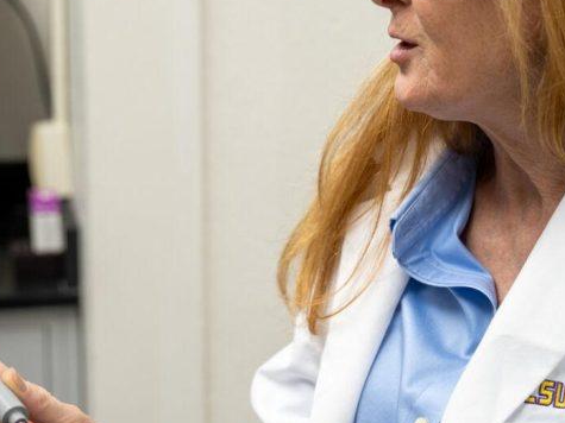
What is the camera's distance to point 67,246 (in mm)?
2316

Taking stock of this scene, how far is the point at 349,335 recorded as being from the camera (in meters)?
1.18

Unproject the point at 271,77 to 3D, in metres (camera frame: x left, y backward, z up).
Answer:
(0.02, -2.08, 0.21)

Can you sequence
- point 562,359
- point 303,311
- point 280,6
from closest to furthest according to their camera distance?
point 562,359 → point 303,311 → point 280,6

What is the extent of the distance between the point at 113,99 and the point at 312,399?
978 millimetres

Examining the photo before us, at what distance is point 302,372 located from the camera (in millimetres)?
1270

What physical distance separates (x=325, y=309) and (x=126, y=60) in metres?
0.98

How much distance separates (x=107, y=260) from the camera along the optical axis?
217 centimetres

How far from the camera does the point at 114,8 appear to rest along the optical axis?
209 cm

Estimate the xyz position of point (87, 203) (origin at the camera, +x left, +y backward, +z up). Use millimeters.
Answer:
(316, -2164, 13)

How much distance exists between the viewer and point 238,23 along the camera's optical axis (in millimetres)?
2068

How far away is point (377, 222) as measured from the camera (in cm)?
125

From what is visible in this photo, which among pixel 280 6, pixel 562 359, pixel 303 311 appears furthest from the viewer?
pixel 280 6

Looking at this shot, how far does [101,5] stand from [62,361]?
65 centimetres

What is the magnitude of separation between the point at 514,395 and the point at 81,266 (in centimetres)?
138

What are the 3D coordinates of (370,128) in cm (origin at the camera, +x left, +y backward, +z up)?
(-9, -128, 8)

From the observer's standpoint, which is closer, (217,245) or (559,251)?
(559,251)

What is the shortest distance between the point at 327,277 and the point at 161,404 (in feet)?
3.29

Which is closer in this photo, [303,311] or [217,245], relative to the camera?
[303,311]

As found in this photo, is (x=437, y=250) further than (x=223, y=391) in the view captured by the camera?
No

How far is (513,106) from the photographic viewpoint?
1.06m

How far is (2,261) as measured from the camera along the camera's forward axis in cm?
254

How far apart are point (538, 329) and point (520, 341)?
17mm
